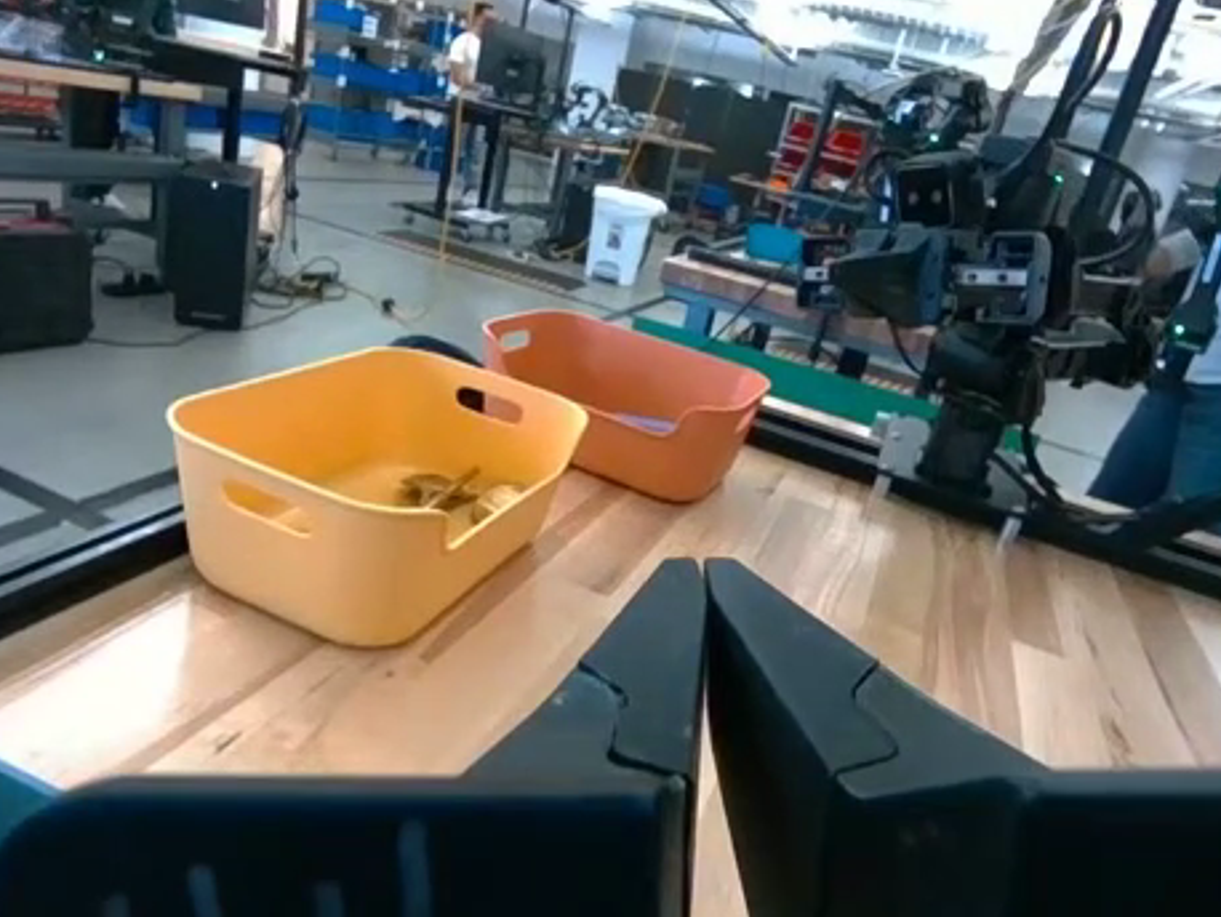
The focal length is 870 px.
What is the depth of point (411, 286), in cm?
458.4
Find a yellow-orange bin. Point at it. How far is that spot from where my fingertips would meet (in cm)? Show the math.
Where the fingertips would meet: at (707, 602), depth ≈ 11.0 cm
Yellow-orange bin: at (305, 441), depth ≈ 48.9 cm
Ahead = object depth - fingertip depth = 48.9 - 11.0 = 37.9 cm
Right of the fingertips ≈ -19.2 cm
Down from the fingertips ≈ -2.5 cm
Total distance = sqrt(ahead^2 + right^2 + down^2) = sqrt(37.9^2 + (-19.2)^2 + (-2.5)^2) = 42.6 cm
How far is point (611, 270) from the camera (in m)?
5.040
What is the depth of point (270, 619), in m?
0.391
